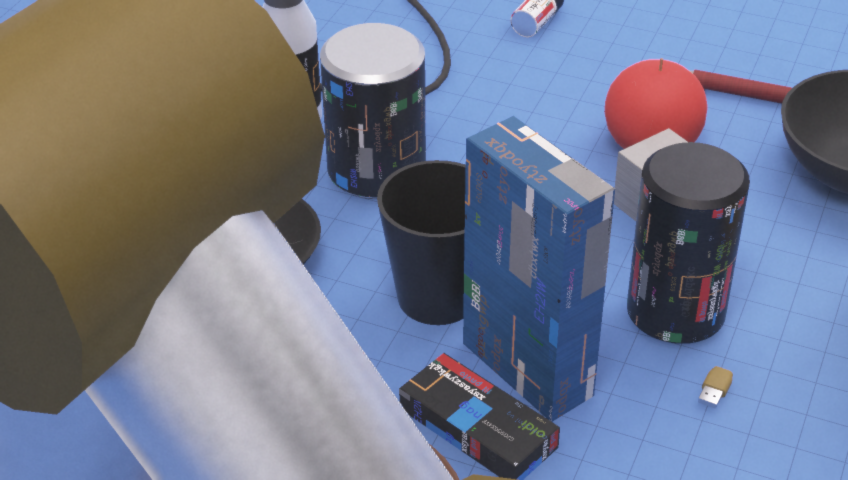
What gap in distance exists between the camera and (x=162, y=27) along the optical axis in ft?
1.514

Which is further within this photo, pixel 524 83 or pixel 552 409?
pixel 524 83

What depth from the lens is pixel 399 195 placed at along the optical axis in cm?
96.6

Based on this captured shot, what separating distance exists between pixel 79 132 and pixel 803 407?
24.05 inches

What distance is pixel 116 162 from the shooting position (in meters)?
0.433

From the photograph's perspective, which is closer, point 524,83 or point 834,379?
point 834,379

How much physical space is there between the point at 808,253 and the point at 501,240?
27.6 centimetres

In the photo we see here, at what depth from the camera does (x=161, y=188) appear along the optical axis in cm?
44.1

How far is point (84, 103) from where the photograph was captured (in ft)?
1.428

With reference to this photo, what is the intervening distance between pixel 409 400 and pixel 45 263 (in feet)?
1.677

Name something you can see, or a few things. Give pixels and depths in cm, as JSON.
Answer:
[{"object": "cup", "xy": [425, 255], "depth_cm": 92.4}, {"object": "plug", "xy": [715, 386], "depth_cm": 92.1}]

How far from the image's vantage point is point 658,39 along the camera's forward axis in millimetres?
1233

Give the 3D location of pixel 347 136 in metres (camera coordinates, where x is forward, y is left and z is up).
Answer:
(1.039, 0.054, 0.074)

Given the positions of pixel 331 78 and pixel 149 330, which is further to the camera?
pixel 331 78

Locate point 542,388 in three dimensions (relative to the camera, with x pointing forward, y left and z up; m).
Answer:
(0.901, -0.073, -0.091)

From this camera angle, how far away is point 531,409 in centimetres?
89.1

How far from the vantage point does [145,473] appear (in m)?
0.580

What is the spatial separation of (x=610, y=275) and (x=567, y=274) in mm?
187
